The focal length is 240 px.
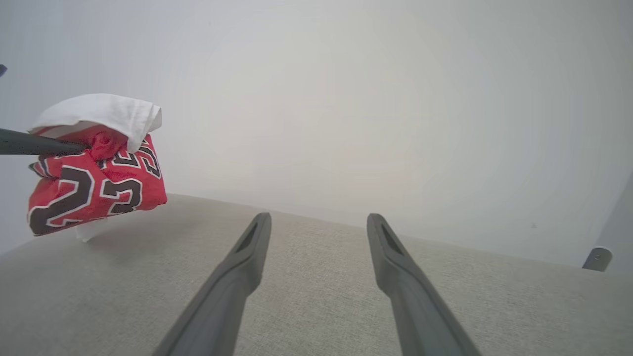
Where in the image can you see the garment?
[94, 193]

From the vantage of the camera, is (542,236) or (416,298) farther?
(542,236)

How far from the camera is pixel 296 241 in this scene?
13.44 inches

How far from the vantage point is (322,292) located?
0.823ft

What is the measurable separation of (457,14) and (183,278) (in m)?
0.515

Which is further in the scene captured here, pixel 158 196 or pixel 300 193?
pixel 300 193

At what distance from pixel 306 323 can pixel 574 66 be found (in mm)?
480

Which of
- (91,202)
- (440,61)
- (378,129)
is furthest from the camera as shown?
(378,129)

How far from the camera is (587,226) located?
39.0cm

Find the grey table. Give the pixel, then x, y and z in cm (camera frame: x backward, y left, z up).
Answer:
(316, 297), at (-24.5, -0.1, -12.0)

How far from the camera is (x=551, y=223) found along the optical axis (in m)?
0.411

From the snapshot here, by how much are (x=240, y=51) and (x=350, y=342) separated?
55.1 centimetres

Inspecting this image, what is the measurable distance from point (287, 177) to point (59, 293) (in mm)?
421

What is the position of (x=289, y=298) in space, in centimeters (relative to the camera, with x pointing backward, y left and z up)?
(-24.5, 2.6, -12.2)

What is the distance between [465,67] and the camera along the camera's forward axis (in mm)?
380

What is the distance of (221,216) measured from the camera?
0.418 metres

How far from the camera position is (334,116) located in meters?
0.500

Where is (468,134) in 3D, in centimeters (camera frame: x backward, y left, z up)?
(-41.7, -26.2, 7.4)

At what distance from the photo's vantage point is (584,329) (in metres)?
0.202
